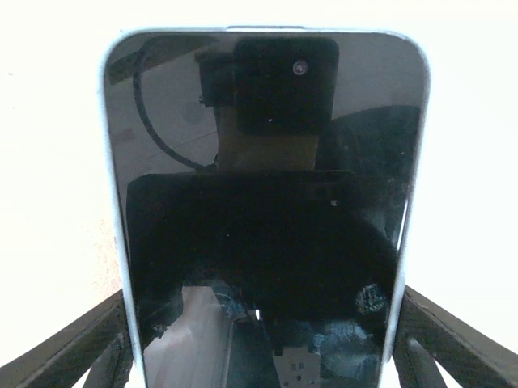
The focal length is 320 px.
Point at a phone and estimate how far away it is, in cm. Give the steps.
Position in the image: (265, 145)
Edges: (118, 208), (409, 208)
Size in the image = 409 - 118 = 291 px
Actual size ~ 7.0 cm
Distance from the camera = focal length * actual size / size in the image = 320 * 7.0 / 291 = 7.7 cm
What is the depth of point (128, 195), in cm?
7.5
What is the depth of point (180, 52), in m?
0.066
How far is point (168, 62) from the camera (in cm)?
6.6
